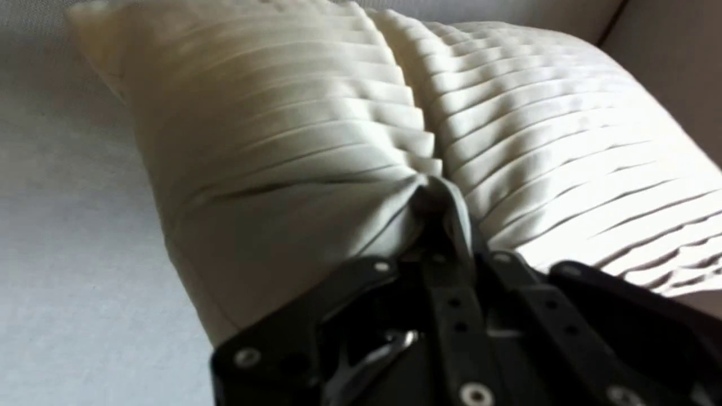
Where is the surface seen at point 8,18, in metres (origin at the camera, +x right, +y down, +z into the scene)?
(-0.231, -0.121, 0.270)

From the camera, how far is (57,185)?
12.19 inches

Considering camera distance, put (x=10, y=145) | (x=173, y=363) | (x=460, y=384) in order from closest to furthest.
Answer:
(x=460, y=384) < (x=10, y=145) < (x=173, y=363)

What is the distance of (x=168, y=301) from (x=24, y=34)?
225 mm

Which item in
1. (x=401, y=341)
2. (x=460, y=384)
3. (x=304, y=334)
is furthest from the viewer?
(x=401, y=341)

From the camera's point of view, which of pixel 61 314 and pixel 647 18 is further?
pixel 647 18

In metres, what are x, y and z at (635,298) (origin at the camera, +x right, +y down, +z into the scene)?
(0.070, 0.024, 0.107)

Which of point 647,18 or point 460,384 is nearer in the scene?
point 460,384

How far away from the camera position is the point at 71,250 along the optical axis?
1.072 ft

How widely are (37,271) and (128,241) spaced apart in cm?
6.7

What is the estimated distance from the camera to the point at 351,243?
0.427ft

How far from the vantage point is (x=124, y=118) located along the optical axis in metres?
0.312

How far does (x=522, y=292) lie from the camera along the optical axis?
0.335 feet

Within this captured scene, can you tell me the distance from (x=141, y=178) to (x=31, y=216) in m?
0.079

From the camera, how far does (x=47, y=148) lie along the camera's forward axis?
30.0 centimetres

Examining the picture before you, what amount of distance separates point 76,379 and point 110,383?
0.027m

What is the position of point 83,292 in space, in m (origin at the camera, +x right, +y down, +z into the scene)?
(-0.230, 0.073, 0.339)

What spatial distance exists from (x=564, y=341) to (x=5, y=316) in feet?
1.329

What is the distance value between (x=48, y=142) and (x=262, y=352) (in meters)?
0.306

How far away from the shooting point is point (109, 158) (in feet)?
1.039

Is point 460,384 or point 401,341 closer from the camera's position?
point 460,384

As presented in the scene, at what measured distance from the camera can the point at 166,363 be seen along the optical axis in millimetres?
382

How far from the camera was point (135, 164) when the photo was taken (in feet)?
1.065
